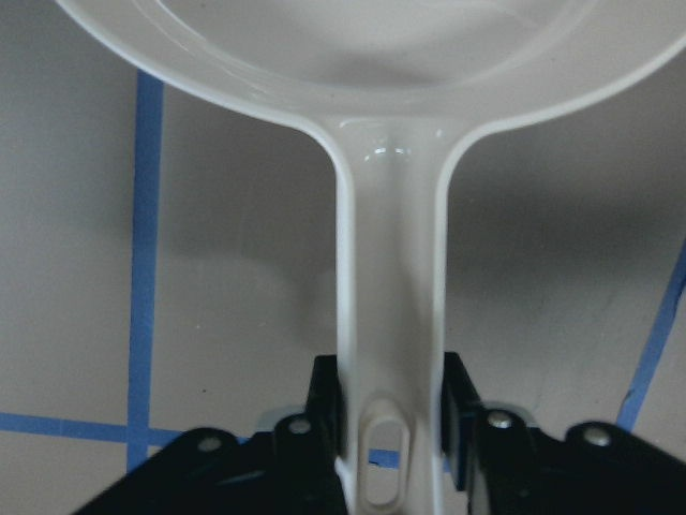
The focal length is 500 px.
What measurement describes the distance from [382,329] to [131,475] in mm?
78

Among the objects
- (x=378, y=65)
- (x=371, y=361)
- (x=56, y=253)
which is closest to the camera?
(x=371, y=361)

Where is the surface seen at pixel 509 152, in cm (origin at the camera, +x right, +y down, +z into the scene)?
(6.5, -4.3, 20.7)

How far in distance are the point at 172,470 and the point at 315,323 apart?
0.431 feet

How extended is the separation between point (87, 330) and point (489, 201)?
0.599 feet

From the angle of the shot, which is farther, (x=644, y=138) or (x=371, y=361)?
(x=644, y=138)

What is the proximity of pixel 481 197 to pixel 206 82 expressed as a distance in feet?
0.40

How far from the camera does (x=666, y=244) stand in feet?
0.74

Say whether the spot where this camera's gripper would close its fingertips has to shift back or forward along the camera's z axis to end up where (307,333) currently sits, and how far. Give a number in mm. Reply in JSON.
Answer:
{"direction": "forward", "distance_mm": 66}

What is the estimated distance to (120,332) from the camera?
219mm

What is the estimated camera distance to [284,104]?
0.15 metres

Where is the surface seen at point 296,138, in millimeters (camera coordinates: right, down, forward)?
(-22, -47, 199)

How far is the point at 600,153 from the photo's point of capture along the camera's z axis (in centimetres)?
21.0

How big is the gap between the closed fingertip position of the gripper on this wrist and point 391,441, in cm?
8.6

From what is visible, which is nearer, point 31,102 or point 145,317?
point 31,102

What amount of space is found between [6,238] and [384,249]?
0.16 metres

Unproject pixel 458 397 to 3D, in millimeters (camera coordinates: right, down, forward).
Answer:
(28, 37, 131)

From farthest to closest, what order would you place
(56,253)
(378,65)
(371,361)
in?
1. (56,253)
2. (378,65)
3. (371,361)

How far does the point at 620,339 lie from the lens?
238mm

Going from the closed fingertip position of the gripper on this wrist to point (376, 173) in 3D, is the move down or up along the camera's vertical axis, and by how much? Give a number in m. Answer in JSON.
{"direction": "up", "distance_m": 0.063}

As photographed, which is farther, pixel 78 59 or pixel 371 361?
pixel 78 59

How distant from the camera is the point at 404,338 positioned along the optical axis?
15.0cm

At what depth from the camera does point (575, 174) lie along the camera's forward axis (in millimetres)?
212

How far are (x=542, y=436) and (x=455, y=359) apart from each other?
4.4 centimetres

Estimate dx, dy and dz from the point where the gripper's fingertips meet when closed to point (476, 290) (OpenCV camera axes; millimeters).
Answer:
(44, -23, 65)

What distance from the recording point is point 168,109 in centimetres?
19.3

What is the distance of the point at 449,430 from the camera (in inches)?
5.46
